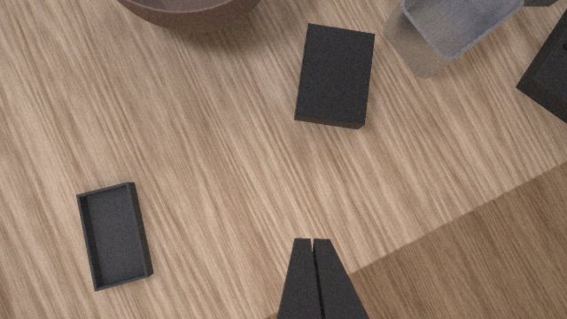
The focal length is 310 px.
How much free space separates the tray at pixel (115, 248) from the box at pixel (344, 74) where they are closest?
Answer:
16.3 centimetres
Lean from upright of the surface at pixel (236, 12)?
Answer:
8 degrees
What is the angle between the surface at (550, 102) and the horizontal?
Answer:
90 degrees
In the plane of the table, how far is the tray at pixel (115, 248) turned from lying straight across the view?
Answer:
76 degrees
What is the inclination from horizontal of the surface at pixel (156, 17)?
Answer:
87 degrees
